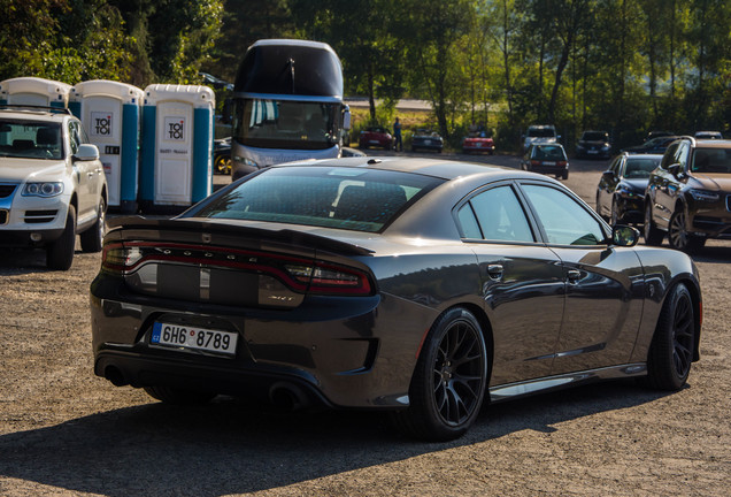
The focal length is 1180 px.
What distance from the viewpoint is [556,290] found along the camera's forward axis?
261 inches

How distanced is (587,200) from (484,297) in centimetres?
3029

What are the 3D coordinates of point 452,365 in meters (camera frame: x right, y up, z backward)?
(0.43, -0.58, -5.89)

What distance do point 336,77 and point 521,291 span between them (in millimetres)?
19144

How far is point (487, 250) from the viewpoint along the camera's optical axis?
6.14 meters

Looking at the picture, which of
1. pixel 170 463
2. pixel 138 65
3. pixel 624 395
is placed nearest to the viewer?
pixel 170 463

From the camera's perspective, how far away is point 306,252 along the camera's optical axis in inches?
207

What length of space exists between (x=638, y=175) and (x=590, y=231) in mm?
17241

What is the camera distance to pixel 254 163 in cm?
2464

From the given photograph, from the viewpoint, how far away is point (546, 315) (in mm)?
6547

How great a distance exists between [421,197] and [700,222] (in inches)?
539

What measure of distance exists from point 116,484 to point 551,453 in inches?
84.9

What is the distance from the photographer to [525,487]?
199 inches

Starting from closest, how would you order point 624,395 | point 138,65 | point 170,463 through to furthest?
point 170,463, point 624,395, point 138,65

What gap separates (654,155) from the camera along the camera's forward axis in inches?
990

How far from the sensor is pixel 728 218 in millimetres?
18453

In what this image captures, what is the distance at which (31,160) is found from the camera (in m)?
13.8

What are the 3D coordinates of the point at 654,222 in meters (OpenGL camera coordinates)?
(5.18, 0.46, -21.08)

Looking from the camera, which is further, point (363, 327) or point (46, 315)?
point (46, 315)

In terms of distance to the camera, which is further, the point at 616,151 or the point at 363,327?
the point at 616,151

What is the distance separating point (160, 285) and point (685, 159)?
15.7 m

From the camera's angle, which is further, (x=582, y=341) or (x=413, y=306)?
(x=582, y=341)

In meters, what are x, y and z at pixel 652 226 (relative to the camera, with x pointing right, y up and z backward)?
(5.19, 0.41, -21.30)
